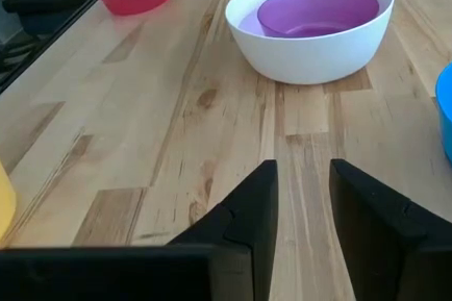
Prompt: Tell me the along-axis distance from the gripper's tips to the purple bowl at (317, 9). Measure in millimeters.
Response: About 317 millimetres.

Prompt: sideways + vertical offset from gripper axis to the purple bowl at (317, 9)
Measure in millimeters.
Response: Correction is 42 millimetres right and 32 millimetres up.

